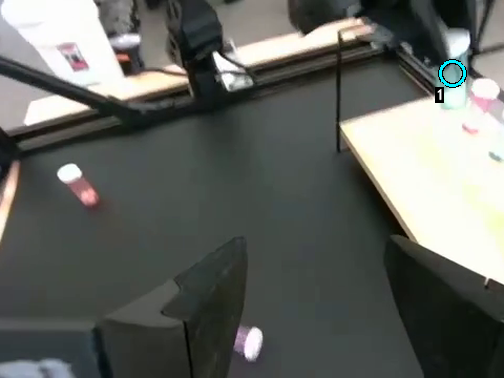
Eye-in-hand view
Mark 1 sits 23 cm from the gripper's fingertips.
